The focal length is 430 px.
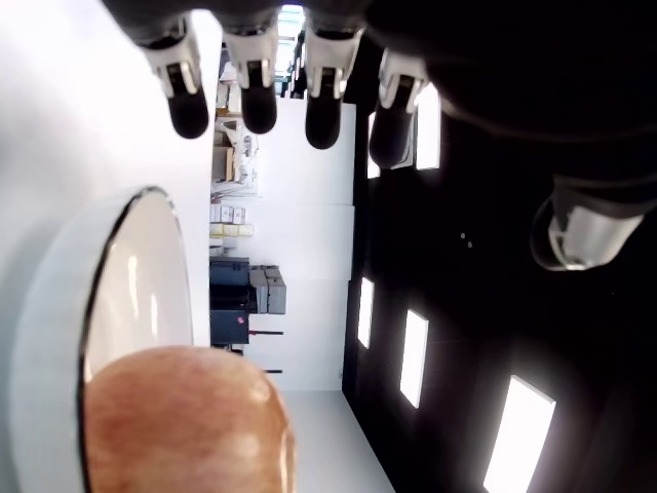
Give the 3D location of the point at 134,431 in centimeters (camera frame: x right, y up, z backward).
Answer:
(-4.4, -4.3, -8.4)

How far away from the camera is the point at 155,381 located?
0.318ft

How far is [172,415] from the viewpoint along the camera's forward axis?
0.091m

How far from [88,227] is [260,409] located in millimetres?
64

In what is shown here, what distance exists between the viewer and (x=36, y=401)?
6.3 centimetres

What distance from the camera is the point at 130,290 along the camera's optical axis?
7.19 inches

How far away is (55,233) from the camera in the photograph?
0.120 metres

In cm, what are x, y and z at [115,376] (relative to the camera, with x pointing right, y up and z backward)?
(-5.4, -3.3, -9.5)

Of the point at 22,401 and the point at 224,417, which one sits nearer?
the point at 22,401

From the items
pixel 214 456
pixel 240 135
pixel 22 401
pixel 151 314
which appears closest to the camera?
pixel 22 401

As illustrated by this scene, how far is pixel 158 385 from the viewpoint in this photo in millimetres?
96

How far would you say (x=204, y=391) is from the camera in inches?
3.94

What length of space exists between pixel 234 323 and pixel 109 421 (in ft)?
14.258

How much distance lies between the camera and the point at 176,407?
0.093 meters

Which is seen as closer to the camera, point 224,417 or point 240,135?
point 224,417

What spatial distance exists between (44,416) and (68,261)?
0.118ft
